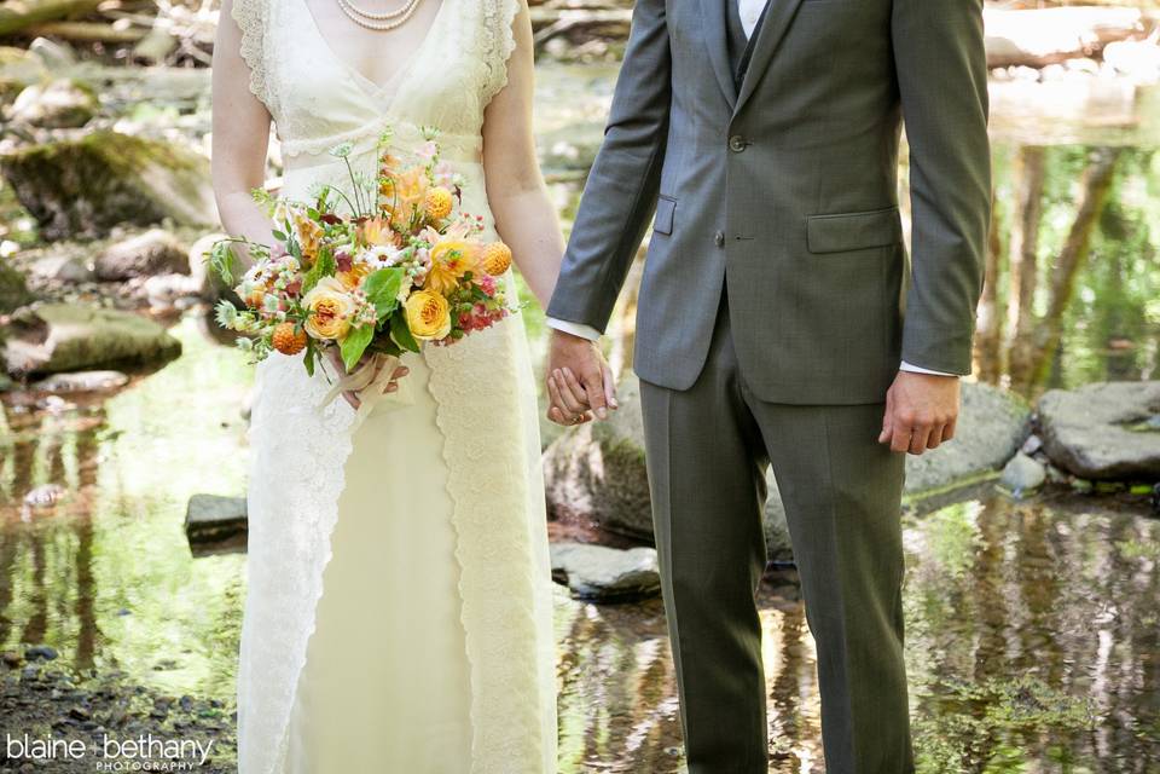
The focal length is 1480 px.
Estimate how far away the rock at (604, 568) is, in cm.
455.9
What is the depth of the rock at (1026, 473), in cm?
531.2
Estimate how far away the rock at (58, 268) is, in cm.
867.2
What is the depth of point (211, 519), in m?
5.094
